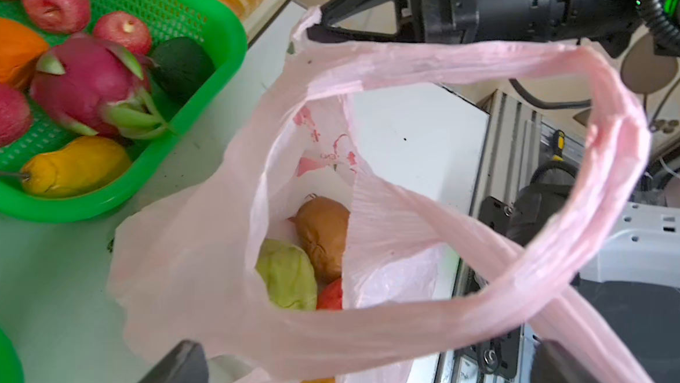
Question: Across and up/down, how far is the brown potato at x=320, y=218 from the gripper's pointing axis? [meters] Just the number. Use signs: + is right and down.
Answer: (-0.047, 0.151)

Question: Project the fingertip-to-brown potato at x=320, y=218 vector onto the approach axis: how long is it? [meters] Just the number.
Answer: 0.255

